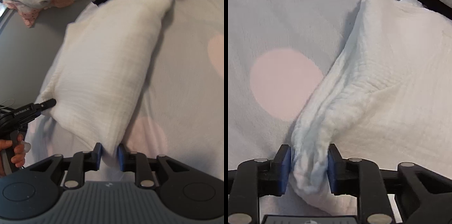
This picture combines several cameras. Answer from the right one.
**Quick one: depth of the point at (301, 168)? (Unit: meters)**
0.132 m.

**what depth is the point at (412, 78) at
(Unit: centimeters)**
21.5 cm.

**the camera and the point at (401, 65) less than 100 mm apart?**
Nope.

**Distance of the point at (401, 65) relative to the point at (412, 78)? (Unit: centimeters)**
1.6 cm.

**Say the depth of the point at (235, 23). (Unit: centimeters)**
21.3 cm.

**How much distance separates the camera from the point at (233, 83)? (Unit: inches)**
7.1 in.

